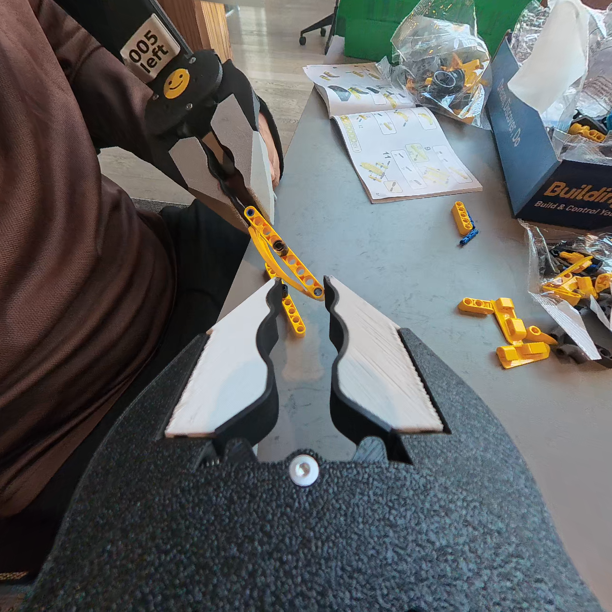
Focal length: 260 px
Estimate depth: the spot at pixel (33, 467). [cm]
21.4
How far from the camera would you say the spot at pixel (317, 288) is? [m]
0.146
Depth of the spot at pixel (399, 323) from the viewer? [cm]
19.5
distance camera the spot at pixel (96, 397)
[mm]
240
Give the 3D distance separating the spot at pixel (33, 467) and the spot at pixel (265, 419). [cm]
27.7
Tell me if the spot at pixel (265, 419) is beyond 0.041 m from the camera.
yes
